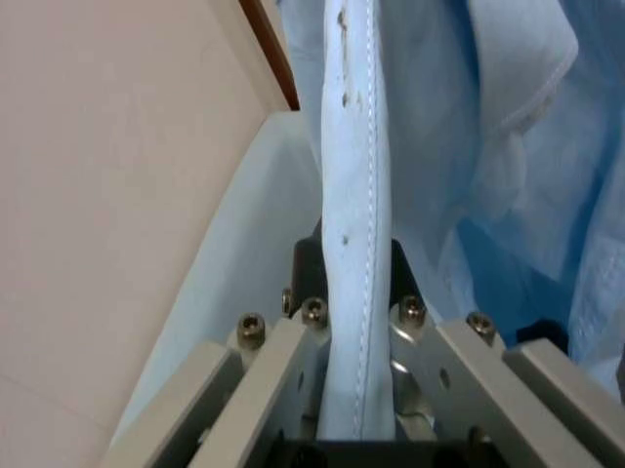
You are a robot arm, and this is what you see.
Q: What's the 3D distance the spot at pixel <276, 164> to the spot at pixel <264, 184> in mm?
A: ~60 mm
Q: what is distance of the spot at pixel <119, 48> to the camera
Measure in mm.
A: ~591 mm
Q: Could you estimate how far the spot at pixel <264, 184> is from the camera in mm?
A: ~741 mm
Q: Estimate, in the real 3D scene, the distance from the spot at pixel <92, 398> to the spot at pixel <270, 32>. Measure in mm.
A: ~759 mm
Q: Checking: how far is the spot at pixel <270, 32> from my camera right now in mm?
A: ~873 mm
